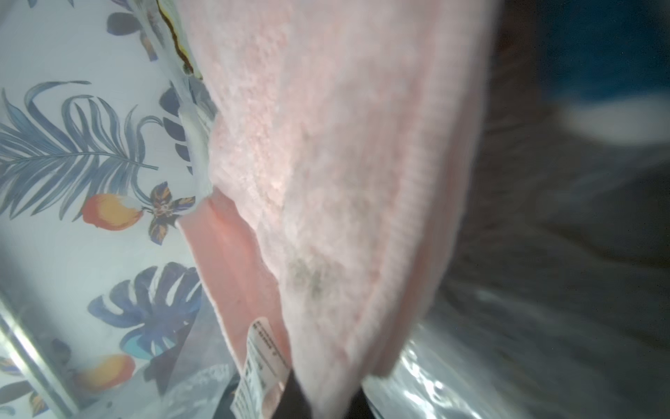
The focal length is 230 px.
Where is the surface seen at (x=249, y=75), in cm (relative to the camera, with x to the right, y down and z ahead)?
(-2.8, -4.4, 8.5)

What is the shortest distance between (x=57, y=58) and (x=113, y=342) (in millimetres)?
501

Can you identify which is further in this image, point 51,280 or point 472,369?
point 51,280

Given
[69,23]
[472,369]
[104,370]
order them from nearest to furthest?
[472,369] < [69,23] < [104,370]

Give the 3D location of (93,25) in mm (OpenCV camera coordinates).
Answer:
(-406, -294, 409)

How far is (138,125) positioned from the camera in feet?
1.510

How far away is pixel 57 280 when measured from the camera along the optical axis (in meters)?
0.428

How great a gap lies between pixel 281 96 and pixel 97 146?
1.803 feet

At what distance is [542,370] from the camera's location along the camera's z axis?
2.57 inches

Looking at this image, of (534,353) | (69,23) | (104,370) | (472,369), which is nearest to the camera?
(534,353)

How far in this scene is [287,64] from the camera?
67 mm

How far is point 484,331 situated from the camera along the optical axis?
7.7 centimetres

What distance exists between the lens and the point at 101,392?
18.93 inches

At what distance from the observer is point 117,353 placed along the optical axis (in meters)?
0.489

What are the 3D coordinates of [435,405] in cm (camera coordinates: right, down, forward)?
(4.9, 8.2, 10.4)

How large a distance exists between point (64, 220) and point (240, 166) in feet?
1.721

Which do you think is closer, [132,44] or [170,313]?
[132,44]

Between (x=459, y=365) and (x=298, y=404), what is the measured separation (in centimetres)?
6.9

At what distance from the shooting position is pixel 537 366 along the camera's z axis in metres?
0.066

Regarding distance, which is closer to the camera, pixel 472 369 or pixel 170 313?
pixel 472 369

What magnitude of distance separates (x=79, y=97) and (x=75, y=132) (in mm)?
58

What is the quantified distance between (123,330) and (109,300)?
0.222 feet

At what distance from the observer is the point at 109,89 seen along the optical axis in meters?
0.431
